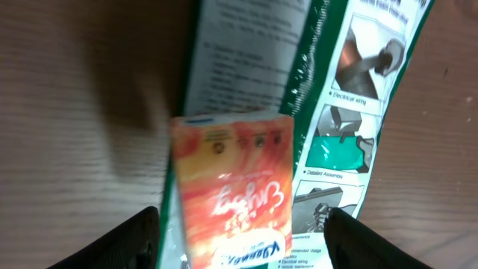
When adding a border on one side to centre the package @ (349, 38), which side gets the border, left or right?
right
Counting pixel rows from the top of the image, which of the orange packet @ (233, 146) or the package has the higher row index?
the orange packet
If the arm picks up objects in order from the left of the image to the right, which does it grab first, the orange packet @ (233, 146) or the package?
the orange packet
